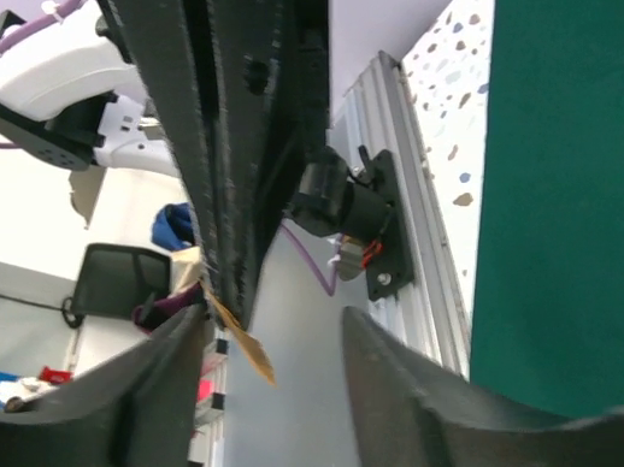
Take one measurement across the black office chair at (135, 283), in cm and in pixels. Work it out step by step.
Physical size ~ 45.3 cm
Edges: (76, 283), (169, 283)
Size in the image = 169 - 76 = 93 px
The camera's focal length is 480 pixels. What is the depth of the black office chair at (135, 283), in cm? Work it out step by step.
Depth = focal length * physical size / size in the image = 480 * 45.3 / 93 = 233.8 cm
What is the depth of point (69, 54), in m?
0.315
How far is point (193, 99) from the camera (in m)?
0.137
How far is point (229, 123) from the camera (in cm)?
13.9
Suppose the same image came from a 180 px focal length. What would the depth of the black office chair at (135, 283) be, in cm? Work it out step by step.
Depth = focal length * physical size / size in the image = 180 * 45.3 / 93 = 87.7 cm
